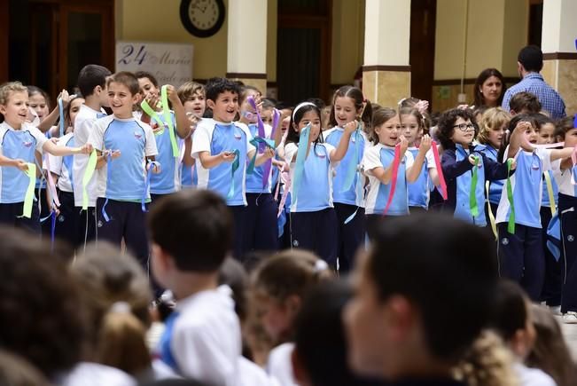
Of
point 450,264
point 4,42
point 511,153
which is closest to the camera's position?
point 450,264

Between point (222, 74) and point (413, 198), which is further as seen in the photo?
point (222, 74)

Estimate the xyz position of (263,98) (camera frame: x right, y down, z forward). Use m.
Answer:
(-0.25, -0.93, 17.61)

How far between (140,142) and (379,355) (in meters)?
10.1

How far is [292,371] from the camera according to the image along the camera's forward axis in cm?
467

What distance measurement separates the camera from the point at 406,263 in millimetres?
2902

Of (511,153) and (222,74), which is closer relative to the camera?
(511,153)

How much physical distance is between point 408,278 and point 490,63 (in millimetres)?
22790

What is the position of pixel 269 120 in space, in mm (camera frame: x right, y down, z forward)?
(-172, -671, 16370)

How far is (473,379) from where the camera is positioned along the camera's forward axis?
392 cm

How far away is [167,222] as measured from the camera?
492 cm

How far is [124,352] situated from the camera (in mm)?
4300

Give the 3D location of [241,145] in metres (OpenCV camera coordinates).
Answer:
(-0.36, -0.36, 13.43)

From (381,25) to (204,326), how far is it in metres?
15.4

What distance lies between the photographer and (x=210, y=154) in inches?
515

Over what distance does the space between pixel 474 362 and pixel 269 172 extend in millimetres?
10006

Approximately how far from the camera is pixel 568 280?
12.6m

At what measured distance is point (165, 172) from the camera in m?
13.7

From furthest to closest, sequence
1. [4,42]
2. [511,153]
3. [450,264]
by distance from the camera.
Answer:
[4,42]
[511,153]
[450,264]

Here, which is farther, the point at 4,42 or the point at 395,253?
the point at 4,42

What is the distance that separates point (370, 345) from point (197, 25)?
25.1m

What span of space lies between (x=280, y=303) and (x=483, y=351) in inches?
52.8

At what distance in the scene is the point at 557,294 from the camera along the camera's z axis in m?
13.7
